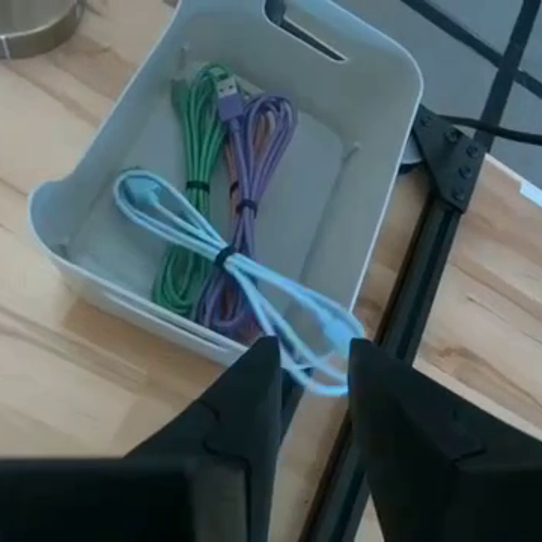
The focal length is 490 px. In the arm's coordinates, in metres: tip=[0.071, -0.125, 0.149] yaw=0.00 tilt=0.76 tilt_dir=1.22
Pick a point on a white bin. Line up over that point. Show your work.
White bin: pixel (381, 106)
Where the gripper would land: (187, 409)
Error right in the image ~ 0.094 m
Error up in the image ~ 0.173 m
Image right, in the arm's axes = (cos(yaw), sin(yaw)) = (cos(0.00), sin(0.00)) = (1.000, 0.000)
Image up, in the arm's axes = (-sin(yaw), cos(yaw)) = (0.000, 1.000)
Move = error right * image right + error up * image up = 0.094 * (1.000, 0.000) + 0.173 * (0.000, 1.000) = (0.094, 0.173) m
New position = tip + move = (0.071, -0.125) + (0.094, 0.173) = (0.165, 0.048) m
Distance to move = sqrt(0.094**2 + 0.173**2) = 0.197 m
Lined up to begin with (within 0.02 m)? 0.197 >= 0.02, so no
